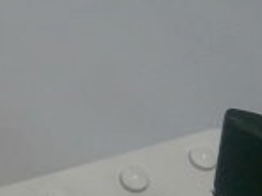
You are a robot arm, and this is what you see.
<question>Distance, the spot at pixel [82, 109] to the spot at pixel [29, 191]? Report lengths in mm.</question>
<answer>Approximately 97 millimeters.</answer>
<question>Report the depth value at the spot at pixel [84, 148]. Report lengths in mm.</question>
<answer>252 millimeters, roughly.</answer>
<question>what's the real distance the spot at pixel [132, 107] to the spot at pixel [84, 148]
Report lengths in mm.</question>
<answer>About 53 millimeters.</answer>
